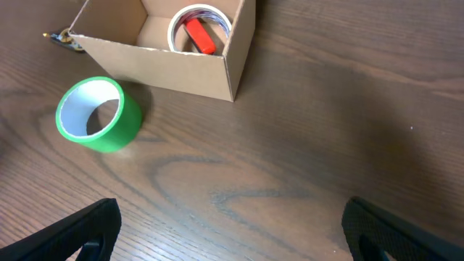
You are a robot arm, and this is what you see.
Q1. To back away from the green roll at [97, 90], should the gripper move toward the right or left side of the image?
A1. Right

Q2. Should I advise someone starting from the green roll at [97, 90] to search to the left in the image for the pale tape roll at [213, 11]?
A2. No

